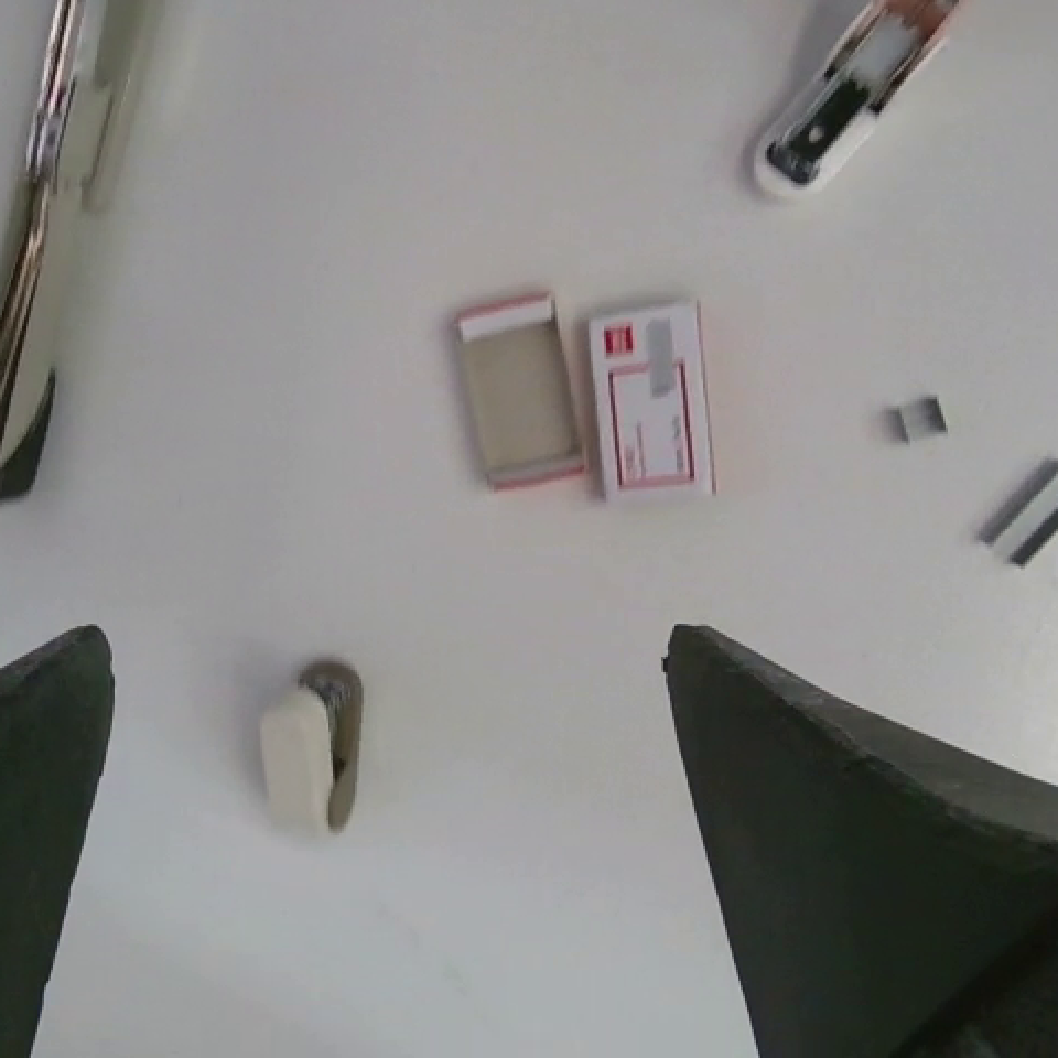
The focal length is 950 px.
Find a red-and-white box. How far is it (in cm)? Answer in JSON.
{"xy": [644, 342], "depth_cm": 33.8}
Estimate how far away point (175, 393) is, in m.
0.408
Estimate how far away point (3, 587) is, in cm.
44.1
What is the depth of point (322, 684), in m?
0.387
